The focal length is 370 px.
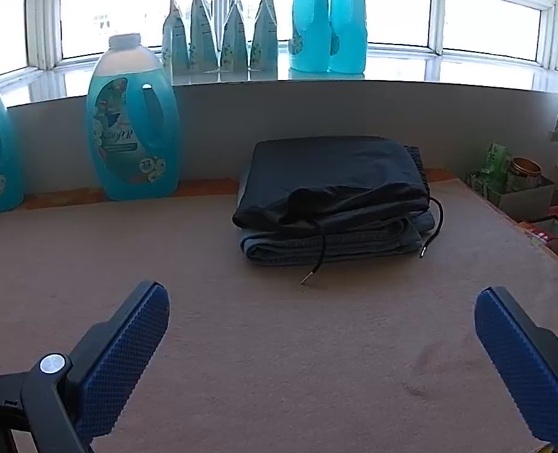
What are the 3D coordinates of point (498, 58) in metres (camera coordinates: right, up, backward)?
(0.966, 0.731, -1.313)

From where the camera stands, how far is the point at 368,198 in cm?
45.0

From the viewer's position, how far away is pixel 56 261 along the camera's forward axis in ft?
1.489

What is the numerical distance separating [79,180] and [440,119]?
73.9 cm

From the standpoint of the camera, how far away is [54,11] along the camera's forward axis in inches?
39.50

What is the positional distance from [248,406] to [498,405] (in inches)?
8.48

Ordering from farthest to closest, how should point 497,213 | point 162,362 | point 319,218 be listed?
point 497,213 → point 319,218 → point 162,362

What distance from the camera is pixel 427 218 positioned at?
508 mm

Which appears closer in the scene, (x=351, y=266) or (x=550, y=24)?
(x=351, y=266)

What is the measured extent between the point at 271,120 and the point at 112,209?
32.1 cm

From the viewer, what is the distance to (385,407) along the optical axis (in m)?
0.276

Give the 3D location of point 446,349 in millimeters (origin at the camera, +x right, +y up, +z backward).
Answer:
(159, -125, -322)

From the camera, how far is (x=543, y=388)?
0.064 m

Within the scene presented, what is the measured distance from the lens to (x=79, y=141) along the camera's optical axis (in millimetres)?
608

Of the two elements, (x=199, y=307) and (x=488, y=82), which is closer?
(x=199, y=307)

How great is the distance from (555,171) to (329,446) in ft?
3.176

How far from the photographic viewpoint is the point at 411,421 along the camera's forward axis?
0.261 m

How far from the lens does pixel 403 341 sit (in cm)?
33.9

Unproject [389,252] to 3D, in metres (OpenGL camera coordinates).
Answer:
(0.142, -0.035, -0.467)

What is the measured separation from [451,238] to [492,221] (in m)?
0.107

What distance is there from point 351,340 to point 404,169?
259 millimetres

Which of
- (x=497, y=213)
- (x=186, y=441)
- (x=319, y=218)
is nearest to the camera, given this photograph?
(x=186, y=441)

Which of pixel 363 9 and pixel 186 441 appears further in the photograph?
pixel 363 9
